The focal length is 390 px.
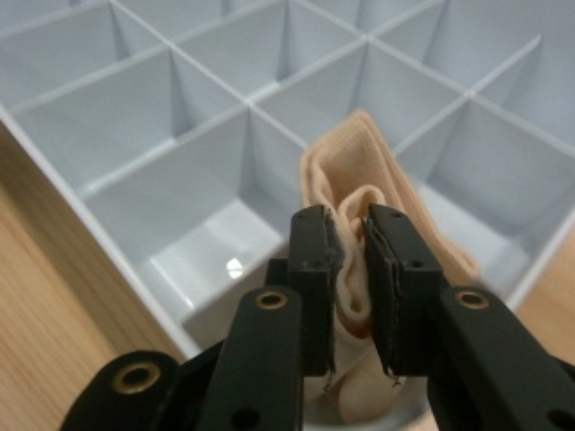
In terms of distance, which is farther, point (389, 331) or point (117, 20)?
point (117, 20)

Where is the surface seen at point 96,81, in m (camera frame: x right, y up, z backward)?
(-0.086, 0.061, -0.182)

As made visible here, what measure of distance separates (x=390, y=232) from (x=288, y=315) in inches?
1.30

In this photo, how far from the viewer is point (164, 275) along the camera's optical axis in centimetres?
18.4

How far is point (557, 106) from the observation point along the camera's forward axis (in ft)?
0.698

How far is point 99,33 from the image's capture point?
0.232 meters

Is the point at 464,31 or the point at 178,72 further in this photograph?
the point at 464,31

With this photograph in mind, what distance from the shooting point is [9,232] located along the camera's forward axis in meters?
0.202

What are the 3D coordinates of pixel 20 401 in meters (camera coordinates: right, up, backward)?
(-0.102, -0.072, -0.157)

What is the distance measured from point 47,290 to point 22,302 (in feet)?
0.035

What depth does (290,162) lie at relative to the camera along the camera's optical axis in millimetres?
170

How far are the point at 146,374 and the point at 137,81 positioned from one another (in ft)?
0.563

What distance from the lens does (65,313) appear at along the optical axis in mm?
176

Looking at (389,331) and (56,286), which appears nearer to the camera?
(389,331)

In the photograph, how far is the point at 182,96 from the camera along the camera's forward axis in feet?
0.701

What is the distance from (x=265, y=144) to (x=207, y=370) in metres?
0.127

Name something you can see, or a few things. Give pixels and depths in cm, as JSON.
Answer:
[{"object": "divided tray", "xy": [229, 115], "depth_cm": 16.4}]

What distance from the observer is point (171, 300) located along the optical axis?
0.177 m
